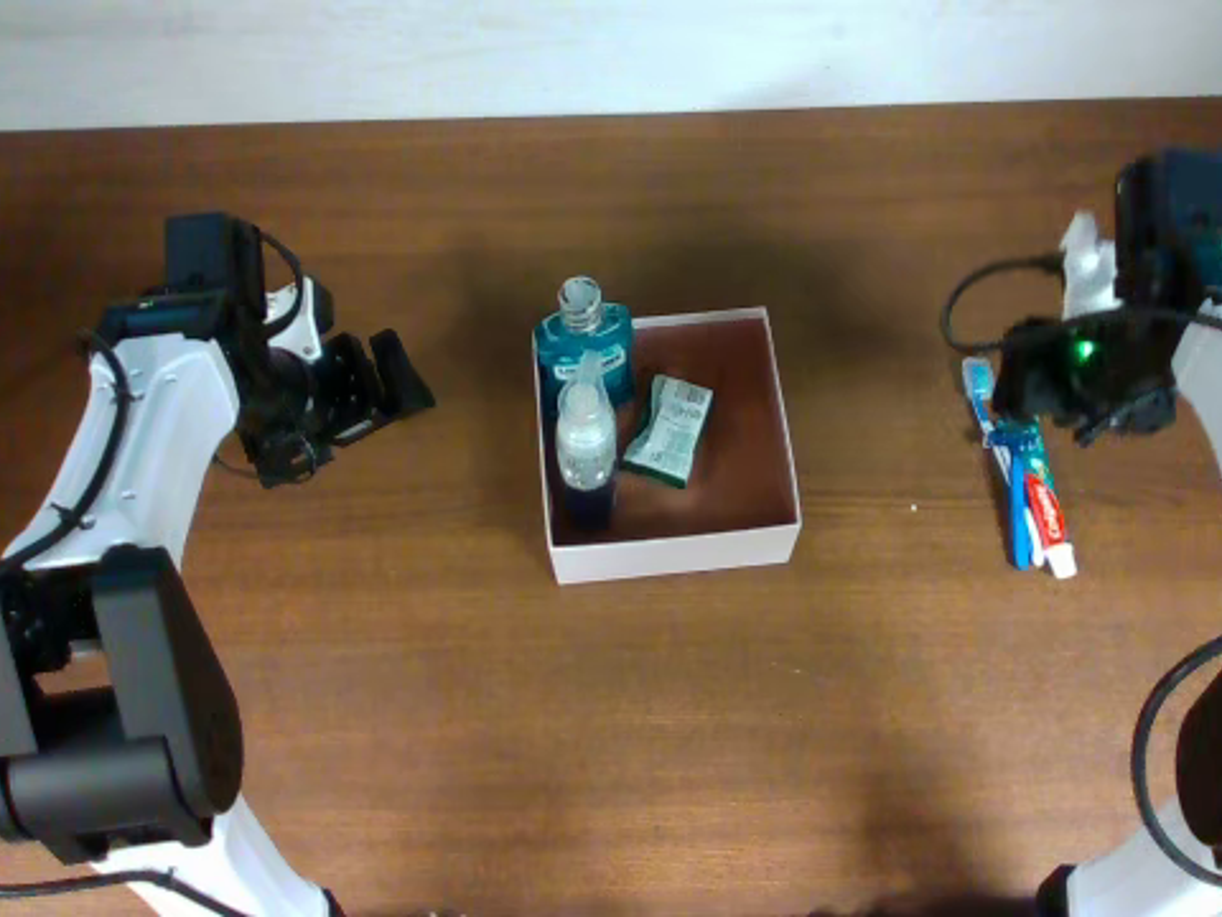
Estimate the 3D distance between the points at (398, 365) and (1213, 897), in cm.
58.4
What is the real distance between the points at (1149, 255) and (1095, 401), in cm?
15.5
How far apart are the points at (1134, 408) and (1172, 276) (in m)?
0.182
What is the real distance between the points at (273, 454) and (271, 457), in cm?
0.3
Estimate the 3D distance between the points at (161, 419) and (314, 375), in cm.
22.6
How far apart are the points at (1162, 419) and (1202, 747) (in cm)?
30.9
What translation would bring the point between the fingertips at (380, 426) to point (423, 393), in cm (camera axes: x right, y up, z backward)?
3.8, 2.4, 2.4
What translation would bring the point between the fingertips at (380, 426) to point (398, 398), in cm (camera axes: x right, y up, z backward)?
3.4, 1.7, 9.3
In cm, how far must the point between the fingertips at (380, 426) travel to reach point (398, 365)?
10.3
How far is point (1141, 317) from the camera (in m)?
0.613
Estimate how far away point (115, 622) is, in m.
0.464
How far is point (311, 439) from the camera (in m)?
0.802
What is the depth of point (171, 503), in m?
0.541
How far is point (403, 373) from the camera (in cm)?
81.3
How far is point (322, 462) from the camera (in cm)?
89.6
